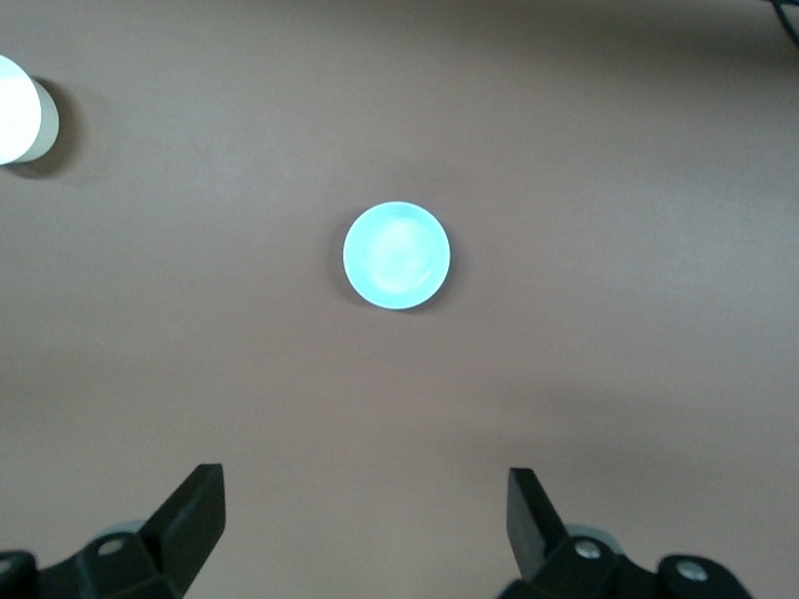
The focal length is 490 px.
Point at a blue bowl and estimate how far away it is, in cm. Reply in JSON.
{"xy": [397, 256], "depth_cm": 58.3}
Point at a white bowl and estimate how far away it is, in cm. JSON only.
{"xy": [19, 111], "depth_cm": 54.2}
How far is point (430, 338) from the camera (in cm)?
59.6
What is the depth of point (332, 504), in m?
0.62
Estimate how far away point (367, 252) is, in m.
0.58
